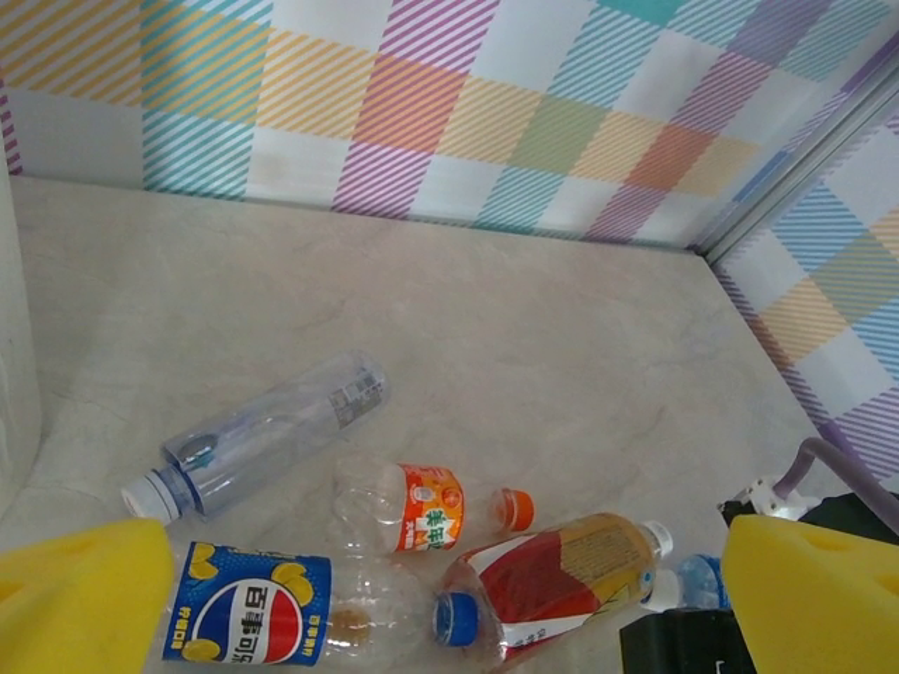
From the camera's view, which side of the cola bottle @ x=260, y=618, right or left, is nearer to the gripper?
Right
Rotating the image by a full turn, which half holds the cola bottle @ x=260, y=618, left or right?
Left
